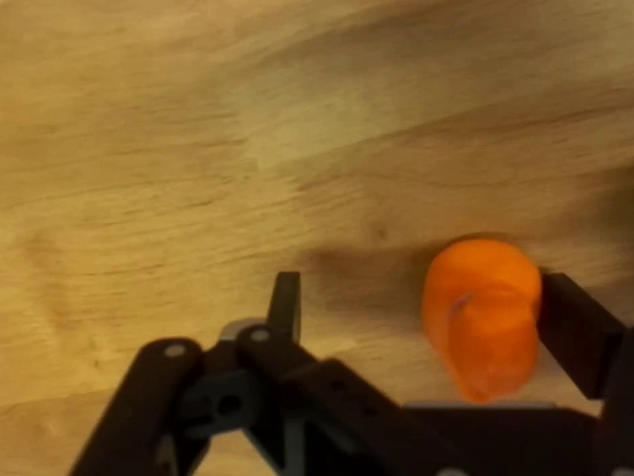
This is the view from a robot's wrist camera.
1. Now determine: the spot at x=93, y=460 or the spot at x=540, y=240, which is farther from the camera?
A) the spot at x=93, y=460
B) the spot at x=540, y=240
B
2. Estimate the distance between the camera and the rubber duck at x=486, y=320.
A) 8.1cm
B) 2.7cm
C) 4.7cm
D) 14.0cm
D
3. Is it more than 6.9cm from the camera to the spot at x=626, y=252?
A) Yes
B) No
A
